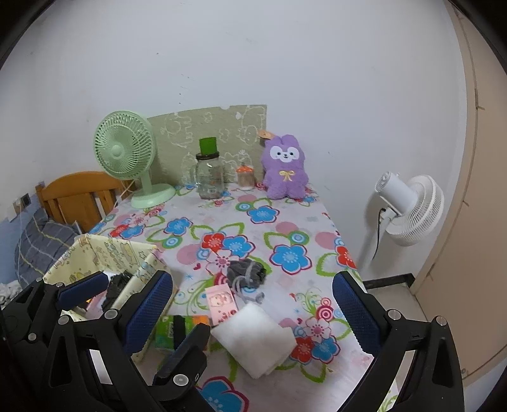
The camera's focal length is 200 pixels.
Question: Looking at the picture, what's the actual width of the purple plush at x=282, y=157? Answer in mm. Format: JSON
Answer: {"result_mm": 120}

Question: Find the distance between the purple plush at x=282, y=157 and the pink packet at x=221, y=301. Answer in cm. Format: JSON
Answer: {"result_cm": 44.7}

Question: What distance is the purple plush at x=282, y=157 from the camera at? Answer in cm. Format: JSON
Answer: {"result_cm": 56.8}

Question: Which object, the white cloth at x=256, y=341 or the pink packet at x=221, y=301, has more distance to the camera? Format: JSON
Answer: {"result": "pink packet"}

